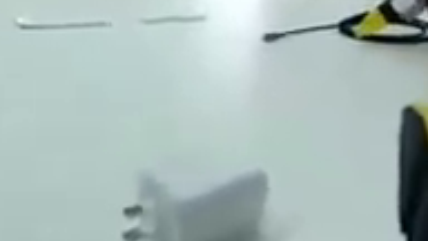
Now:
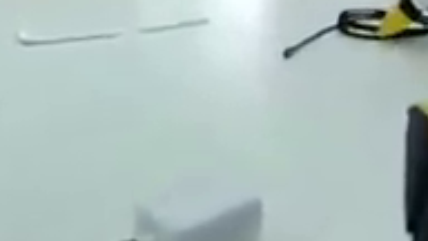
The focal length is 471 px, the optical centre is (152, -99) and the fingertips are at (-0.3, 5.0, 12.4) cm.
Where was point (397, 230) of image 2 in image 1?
[392, 230]
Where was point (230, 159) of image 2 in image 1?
[229, 142]
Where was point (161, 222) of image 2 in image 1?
[165, 187]
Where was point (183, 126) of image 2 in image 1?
[182, 109]
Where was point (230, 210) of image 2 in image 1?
[235, 180]
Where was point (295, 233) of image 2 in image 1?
[294, 210]
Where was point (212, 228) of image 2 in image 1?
[217, 198]
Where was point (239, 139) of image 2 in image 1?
[237, 124]
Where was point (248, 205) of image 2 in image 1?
[253, 176]
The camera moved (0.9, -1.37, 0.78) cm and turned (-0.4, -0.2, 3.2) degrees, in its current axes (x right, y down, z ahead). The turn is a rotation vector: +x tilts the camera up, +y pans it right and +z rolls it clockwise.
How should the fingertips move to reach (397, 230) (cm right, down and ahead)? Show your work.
Same point in image 1: (392, 230)
Lens distortion: too large to triangulate
Depth ≈ 16.3 cm
Right of the camera ≈ 12.0 cm
Down from the camera ≈ 16.1 cm
Offset = (right, down, depth) − fingertips = (12.0, 16.1, 16.3) − (-0.3, 5.0, 12.4) = (12.3, 11.1, 3.9) cm
Would the fingertips close on that exact spot? no
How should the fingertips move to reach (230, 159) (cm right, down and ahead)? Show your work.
Same point in image 1: (229, 142)
Lens distortion: too large to triangulate
Depth ≈ 26.8 cm
Right of the camera ≈ 5.1 cm
Down from the camera ≈ 16.7 cm
Offset = (right, down, depth) − fingertips = (5.1, 16.7, 26.8) − (-0.3, 5.0, 12.4) = (5.4, 11.7, 14.4) cm
Would the fingertips close on that exact spot? no
